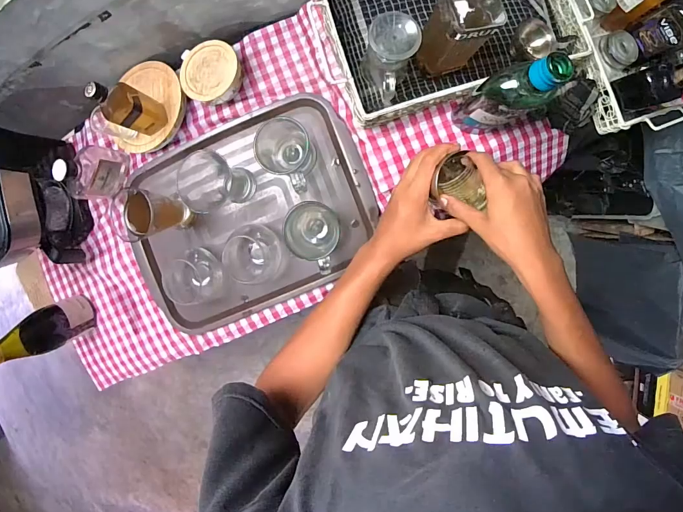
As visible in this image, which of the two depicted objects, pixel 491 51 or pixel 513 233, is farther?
pixel 491 51

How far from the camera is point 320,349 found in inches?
17.10

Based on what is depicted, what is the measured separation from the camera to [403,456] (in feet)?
0.76

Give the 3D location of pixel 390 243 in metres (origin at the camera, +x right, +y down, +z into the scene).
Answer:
(0.056, -0.015, 0.447)

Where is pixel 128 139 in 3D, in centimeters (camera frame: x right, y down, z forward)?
(-37.6, -17.9, 59.0)

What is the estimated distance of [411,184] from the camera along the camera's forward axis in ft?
1.39

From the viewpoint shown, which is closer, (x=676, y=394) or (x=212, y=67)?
(x=212, y=67)

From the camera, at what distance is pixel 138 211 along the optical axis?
1.632 feet

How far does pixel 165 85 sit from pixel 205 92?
88mm

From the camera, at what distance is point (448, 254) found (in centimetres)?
129.9

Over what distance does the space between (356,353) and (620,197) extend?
874 millimetres

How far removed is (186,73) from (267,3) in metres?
0.17

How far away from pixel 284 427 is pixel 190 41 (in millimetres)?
594

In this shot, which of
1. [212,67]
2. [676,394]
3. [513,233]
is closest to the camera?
[513,233]

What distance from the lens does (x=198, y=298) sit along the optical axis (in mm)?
649

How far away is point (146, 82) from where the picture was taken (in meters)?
0.58

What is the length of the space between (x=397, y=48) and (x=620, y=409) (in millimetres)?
503

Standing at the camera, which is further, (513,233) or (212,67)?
(212,67)

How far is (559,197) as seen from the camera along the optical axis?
3.516ft

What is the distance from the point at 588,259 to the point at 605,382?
111.8 cm

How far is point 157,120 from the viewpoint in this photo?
0.56 metres

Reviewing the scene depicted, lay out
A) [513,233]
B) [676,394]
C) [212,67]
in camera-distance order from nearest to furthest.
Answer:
[513,233] < [212,67] < [676,394]

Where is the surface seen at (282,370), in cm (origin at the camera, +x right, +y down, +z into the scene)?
(-7.0, 12.7, 43.0)
